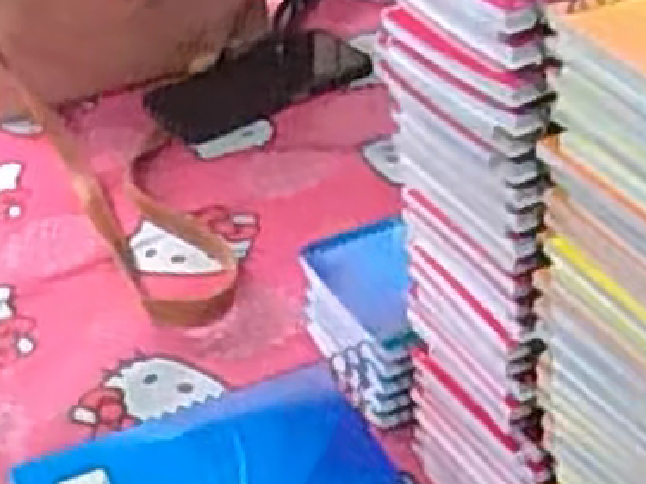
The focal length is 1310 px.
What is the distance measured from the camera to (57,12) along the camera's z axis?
921 mm

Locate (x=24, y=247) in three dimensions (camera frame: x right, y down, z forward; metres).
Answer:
(-0.194, 0.003, 0.843)

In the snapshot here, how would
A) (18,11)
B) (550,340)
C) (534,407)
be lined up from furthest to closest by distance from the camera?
(18,11) > (534,407) > (550,340)

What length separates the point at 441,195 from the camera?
0.537m

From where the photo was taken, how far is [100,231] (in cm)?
84.1

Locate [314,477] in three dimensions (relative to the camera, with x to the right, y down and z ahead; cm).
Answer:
(-0.4, 8.5, 48.2)

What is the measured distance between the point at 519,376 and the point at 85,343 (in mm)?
302

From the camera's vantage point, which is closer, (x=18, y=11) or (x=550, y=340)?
(x=550, y=340)

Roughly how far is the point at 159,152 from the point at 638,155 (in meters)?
0.553

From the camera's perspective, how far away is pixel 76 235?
84.4cm

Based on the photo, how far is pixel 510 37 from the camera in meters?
0.450

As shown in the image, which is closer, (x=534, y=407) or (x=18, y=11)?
(x=534, y=407)

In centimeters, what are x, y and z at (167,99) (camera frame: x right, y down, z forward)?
(-11.6, -10.7, 97.1)

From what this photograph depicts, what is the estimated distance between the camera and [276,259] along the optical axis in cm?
80.3

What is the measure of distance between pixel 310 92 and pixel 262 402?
1.648ft

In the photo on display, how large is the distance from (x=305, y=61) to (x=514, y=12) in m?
0.584

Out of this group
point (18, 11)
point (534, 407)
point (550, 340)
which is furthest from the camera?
point (18, 11)

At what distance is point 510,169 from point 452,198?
0.053 metres

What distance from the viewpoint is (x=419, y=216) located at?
57.6cm

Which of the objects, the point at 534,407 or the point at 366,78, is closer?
the point at 534,407

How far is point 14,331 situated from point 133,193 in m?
0.133

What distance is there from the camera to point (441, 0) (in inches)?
18.76

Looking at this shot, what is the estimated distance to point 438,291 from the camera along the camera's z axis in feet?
1.923
